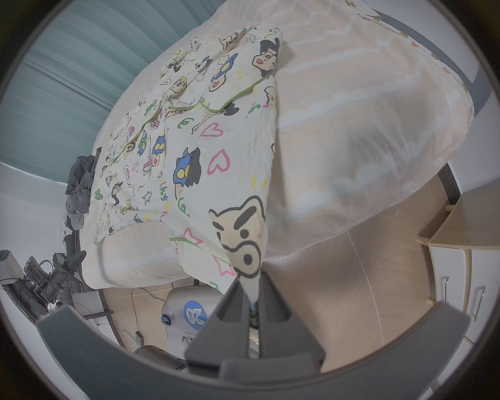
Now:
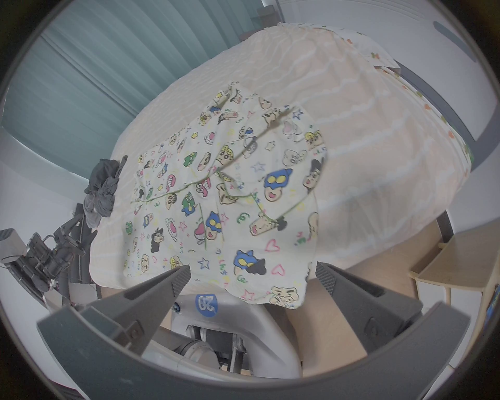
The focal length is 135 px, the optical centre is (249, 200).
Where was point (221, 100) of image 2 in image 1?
[180, 56]
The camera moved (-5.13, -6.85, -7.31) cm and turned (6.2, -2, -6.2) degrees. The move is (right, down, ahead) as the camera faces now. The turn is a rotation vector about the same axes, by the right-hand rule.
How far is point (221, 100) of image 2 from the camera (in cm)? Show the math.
Same point in image 1: (180, 56)
Lens distortion: too large to triangulate
Depth by eye: about 34.7 cm
